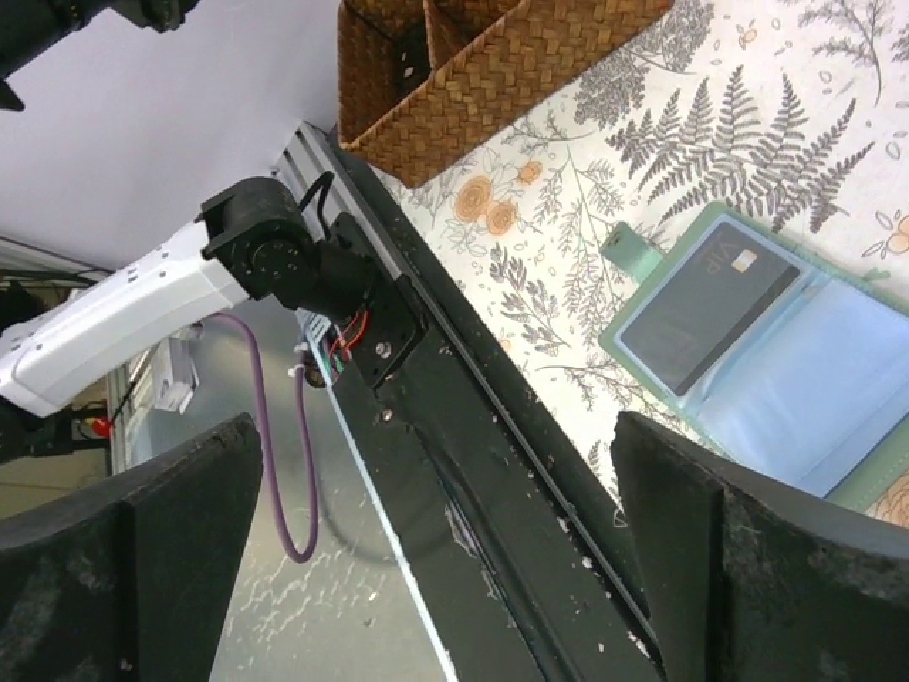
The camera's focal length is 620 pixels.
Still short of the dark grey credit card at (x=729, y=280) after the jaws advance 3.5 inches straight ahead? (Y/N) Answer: Y
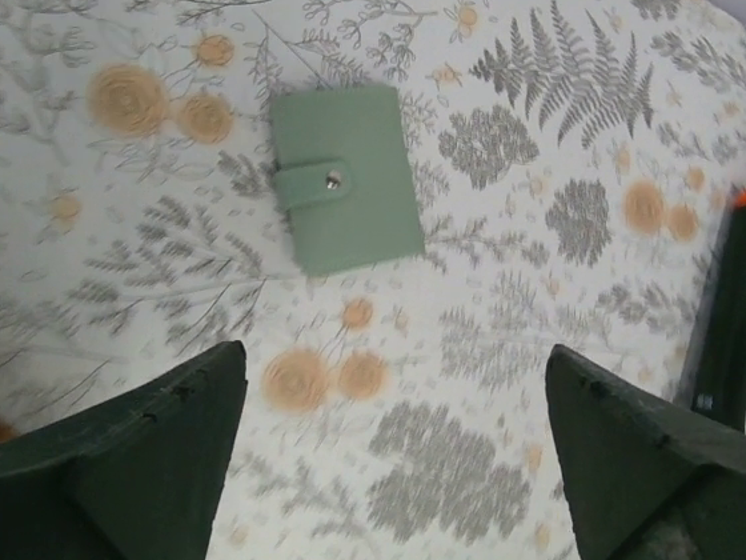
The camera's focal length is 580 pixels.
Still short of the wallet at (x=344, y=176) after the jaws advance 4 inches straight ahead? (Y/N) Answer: Y
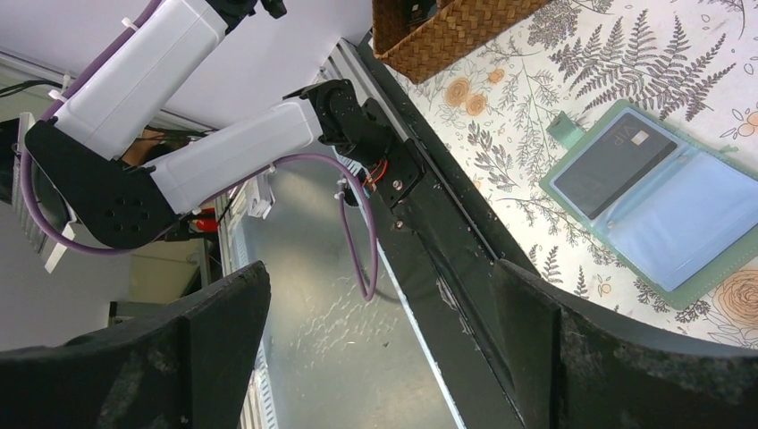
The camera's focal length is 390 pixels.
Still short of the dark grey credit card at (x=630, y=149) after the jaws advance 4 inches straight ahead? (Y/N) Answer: Y
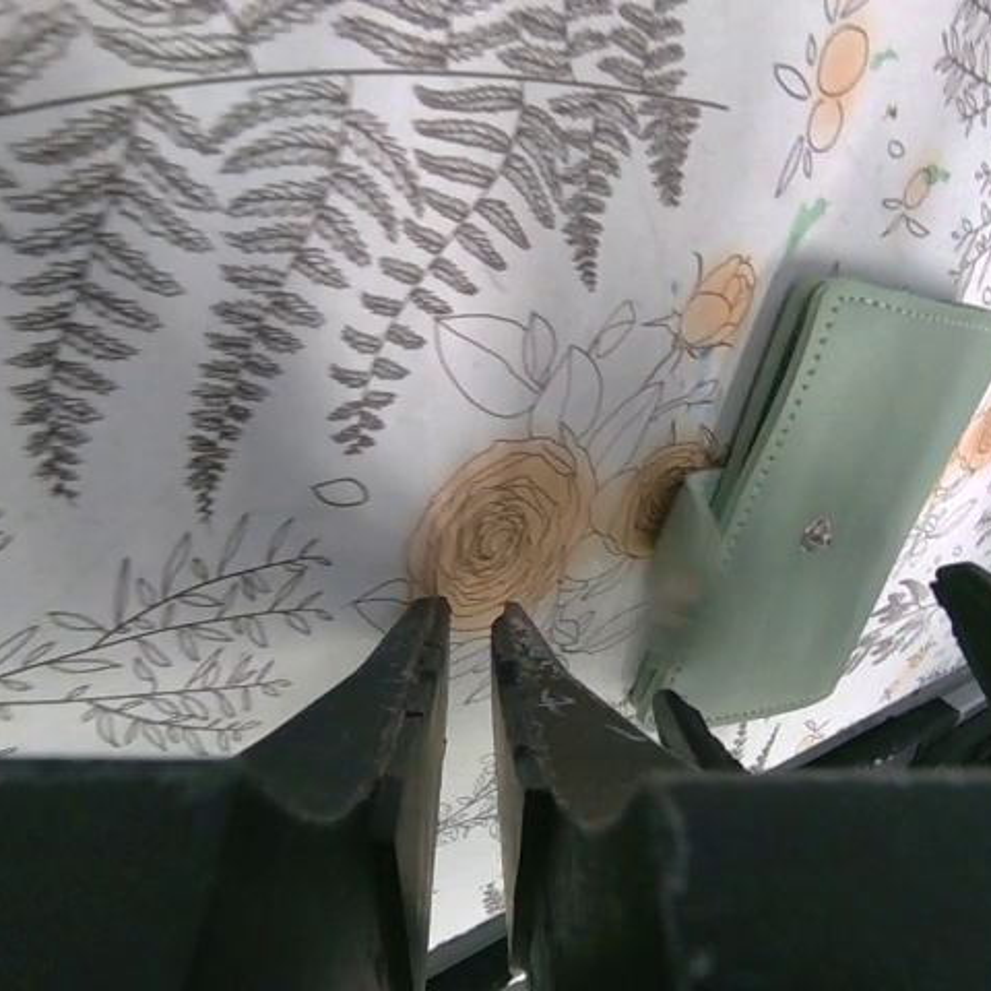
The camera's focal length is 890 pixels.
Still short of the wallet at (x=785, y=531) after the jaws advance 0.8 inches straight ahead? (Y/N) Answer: Y
